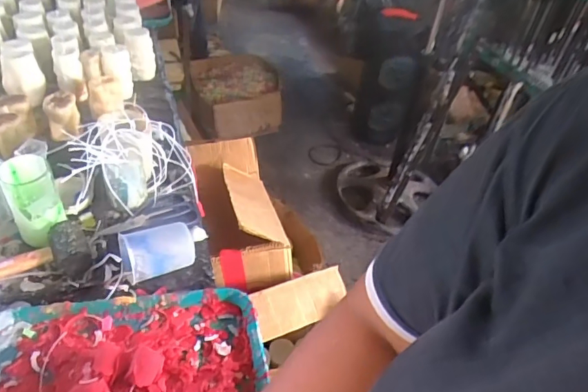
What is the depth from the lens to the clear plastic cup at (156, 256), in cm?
67.3
